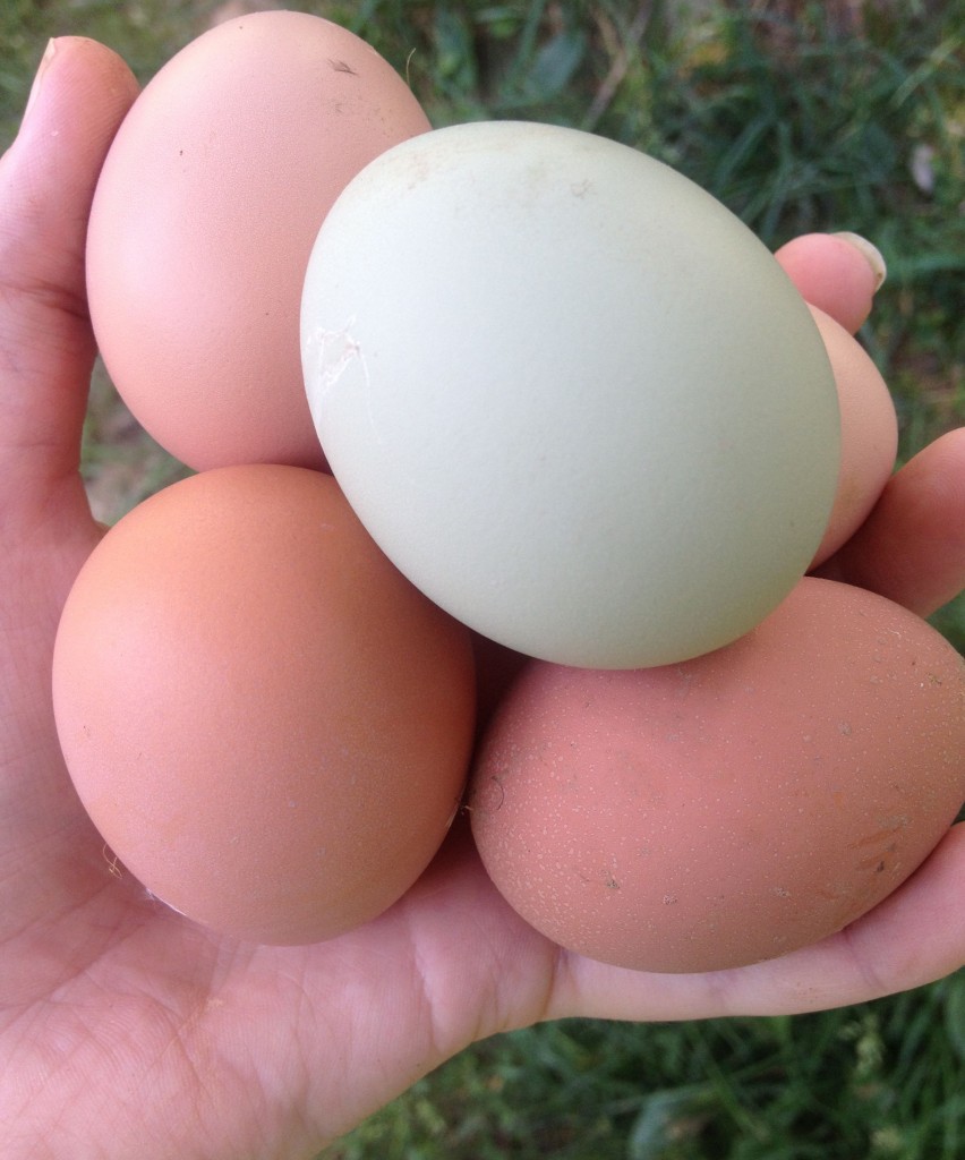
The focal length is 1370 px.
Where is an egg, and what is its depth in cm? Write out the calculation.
Position in the image: (566, 395)
Edge pixels: (363, 173), (770, 610)
Apparent size = √((770 − 363)² + (610 − 173)²) = 597 px
Real size ≈ 5.7 cm
Depth = focal length × real size / apparent size = 1370 × 5.7 / 597 = 13.1 cm
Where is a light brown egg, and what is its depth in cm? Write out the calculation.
Position in the image: (262, 706)
Edge pixels: (179, 483), (342, 928)
Apparent size = √((342 − 179)² + (928 − 483)²) = 474 px
Real size ≈ 5.0 cm
Depth = focal length × real size / apparent size = 1370 × 5.0 / 474 = 14.5 cm
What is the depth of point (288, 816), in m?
0.143
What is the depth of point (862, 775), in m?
0.146
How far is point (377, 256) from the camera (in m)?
0.132
